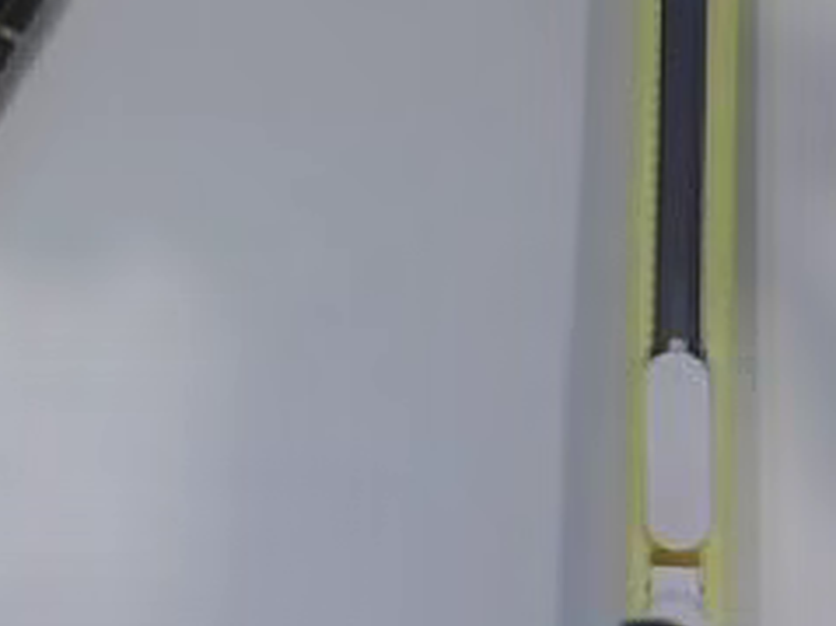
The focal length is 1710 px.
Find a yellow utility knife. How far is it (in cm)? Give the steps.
Position in the image: (687, 78)
Edge pixels: (630, 238), (735, 239)
Apparent span = sqrt((735 - 630)^2 + (239 - 238)^2) = 105 px
Actual span: about 1.5 cm
Distance = focal length * actual span / apparent span = 1710 * 1.5 / 105 = 24.4 cm
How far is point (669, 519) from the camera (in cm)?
24.6
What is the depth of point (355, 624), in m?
0.270
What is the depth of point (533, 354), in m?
0.263
